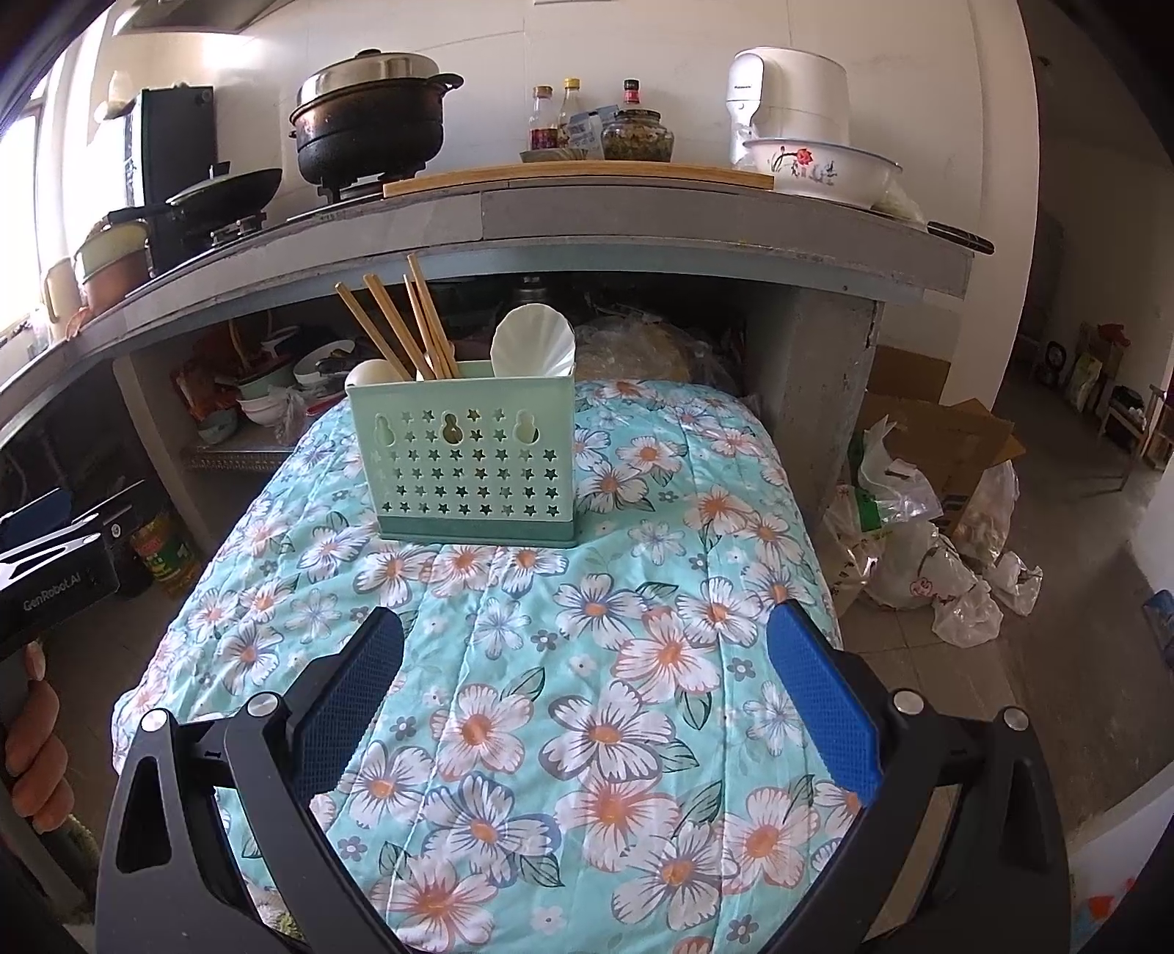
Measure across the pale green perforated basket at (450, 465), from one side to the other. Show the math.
True size: about 15.7 cm
Opposite edges: (461, 362), (461, 541)
Apparent size = 541 - 362 = 179 px
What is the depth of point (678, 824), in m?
0.198
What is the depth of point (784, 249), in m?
0.412
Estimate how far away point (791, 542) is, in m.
0.366
